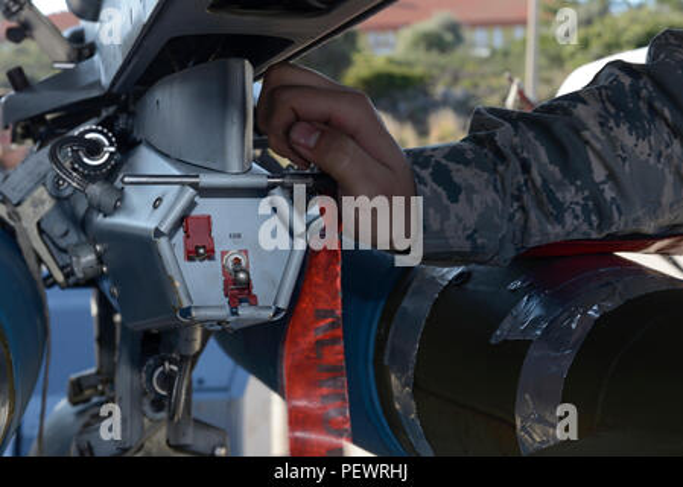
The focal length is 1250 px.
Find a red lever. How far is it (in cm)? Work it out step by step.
Position in the image: (198, 238)
Opposite edges: (196, 215), (201, 259)
Span in the image = sqrt((201 - 196)**2 + (259 - 215)**2) = 44 px
Physical span ~ 3.2 cm
Distance from the camera = focal length * physical span / span in the image = 1250 * 3.2 / 44 = 90.9 cm
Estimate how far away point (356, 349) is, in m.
1.118
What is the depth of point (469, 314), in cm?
99.4
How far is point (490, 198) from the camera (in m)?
0.930
